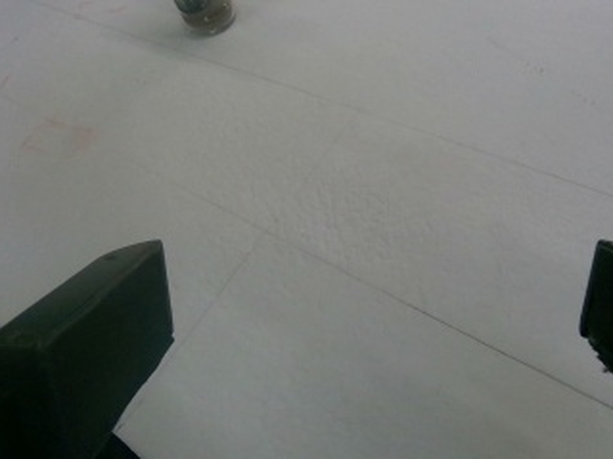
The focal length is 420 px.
### Would the spot at 177,306 be more than 6 inches from the camera in this shot?
A) No
B) Yes
B) Yes

### At what distance from the camera does the spot at 136,155 appear?
A) 10.2 inches
B) 15.3 inches
A) 10.2 inches

### Compare the spot at 213,337 with the spot at 309,46: which one is closer to the camera?
A) the spot at 309,46
B) the spot at 213,337
B) the spot at 213,337

### Is the spot at 52,142 nearer than 25 inches to the camera or not?
A) No
B) Yes
B) Yes

### Find the distance between the spot at 288,113 and the camera.
A) 21.5 inches
B) 4.6 inches
C) 9.9 inches
D) 46.4 inches
C) 9.9 inches

### Not the pixel distance, the real one: how far is the spot at 177,306 from the spot at 52,142?
A) 6.3 inches
B) 3.4 inches
A) 6.3 inches

